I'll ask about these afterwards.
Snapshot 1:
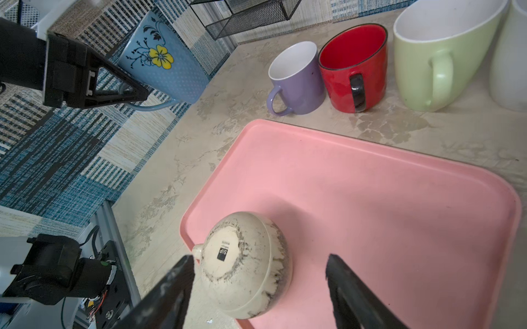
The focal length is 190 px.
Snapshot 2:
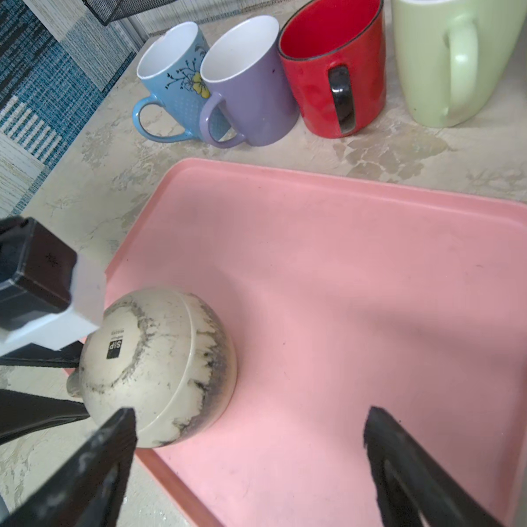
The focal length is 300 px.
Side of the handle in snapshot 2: left.
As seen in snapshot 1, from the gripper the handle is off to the right.
